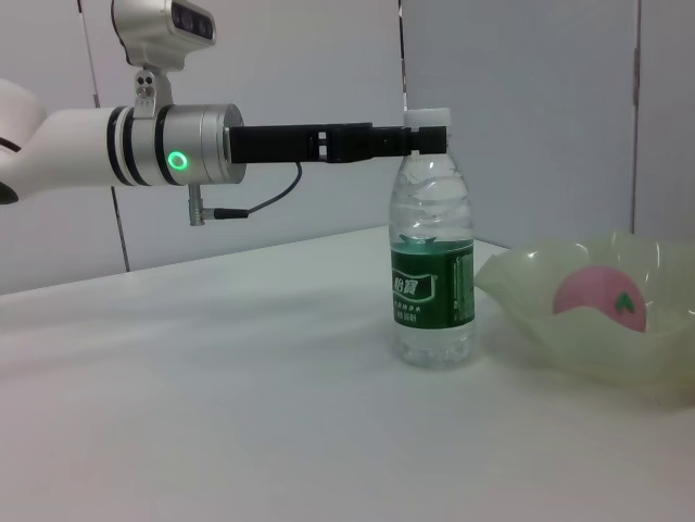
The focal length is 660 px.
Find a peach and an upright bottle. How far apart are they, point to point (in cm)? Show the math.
Peach: pixel (599, 296), depth ~ 47.1 cm
Upright bottle: pixel (432, 272), depth ~ 44.3 cm
Difference in the image plane ~ 12.3 cm
Depth difference = 47.1 - 44.3 = 2.8 cm
Total distance = sqrt(difference in the image plane**2 + depth difference**2) = sqrt(12.3**2 + 2.8**2) = 12.6 cm
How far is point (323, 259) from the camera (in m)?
0.800
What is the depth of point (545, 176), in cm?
70.3
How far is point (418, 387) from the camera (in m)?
0.448
